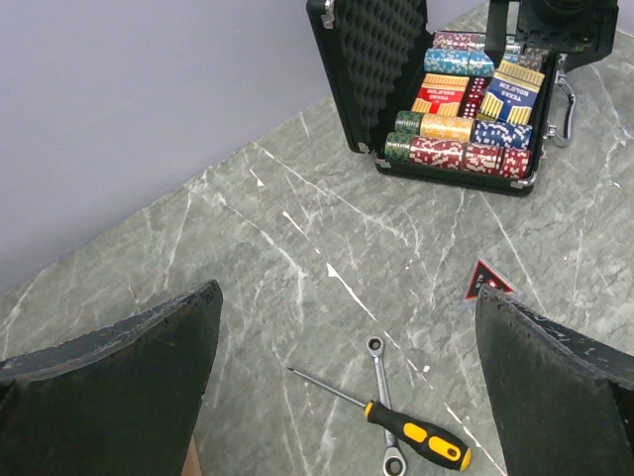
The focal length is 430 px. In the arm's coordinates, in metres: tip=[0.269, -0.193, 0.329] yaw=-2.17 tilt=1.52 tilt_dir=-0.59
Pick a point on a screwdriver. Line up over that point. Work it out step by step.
Screwdriver: at (429, 438)
Where the gripper would land: (410, 454)
Error right in the image ≈ 0.019 m
Error up in the image ≈ 0.008 m
Image right, in the arm's axes = (cos(yaw), sin(yaw)) = (cos(-2.17), sin(-2.17)) = (-0.564, -0.826)
Image up, in the arm's axes = (-sin(yaw), cos(yaw)) = (0.826, -0.564)
Move = error right × image right + error up × image up = 0.019 × (-0.564, -0.826) + 0.008 × (0.826, -0.564) = (-0.004, -0.020) m
Target = tip + move = (0.269, -0.193) + (-0.004, -0.020) = (0.265, -0.213) m
Distance to move = √((-0.004)² + (-0.020)²) = 0.02040 m
Lined up to begin with (within 0.02 m)? 0.02040 ≥ 0.02, so no
